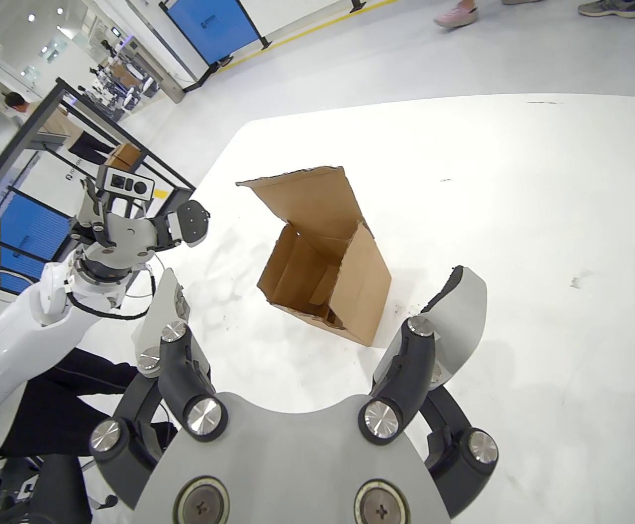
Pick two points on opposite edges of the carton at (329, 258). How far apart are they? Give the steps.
Actual size ~ 10.8 cm
Edge pixels: (262, 272), (378, 249)
Apparent size = sqrt((378 - 262)**2 + (272 - 249)**2) = 118 px
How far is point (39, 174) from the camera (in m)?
3.092
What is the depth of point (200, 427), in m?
0.056
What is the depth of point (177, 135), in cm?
317.6
